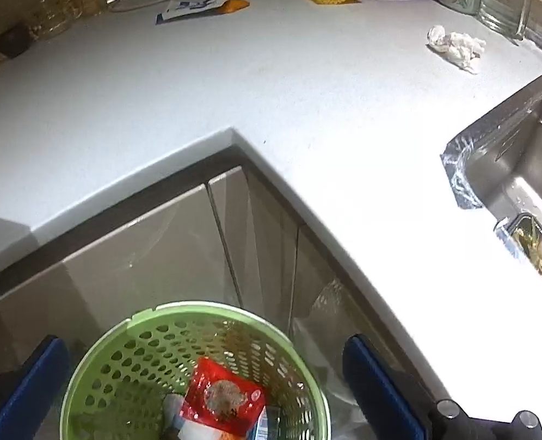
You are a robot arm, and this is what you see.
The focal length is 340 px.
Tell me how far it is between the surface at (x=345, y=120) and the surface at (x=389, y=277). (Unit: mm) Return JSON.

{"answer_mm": 128}

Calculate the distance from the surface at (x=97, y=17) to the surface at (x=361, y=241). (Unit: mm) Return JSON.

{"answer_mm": 626}

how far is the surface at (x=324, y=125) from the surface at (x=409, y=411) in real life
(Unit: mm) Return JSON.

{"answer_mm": 208}

